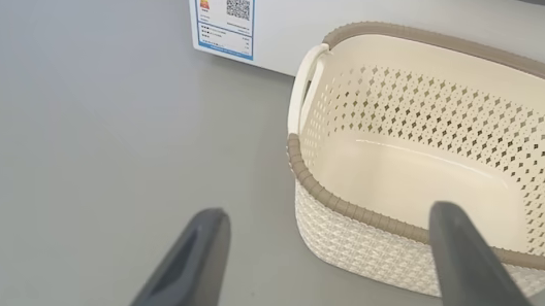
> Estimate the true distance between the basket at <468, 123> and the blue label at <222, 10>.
11.1 in
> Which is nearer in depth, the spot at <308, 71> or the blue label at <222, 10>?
the spot at <308, 71>
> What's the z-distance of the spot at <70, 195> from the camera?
19.3 in
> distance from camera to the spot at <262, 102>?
22.5 in
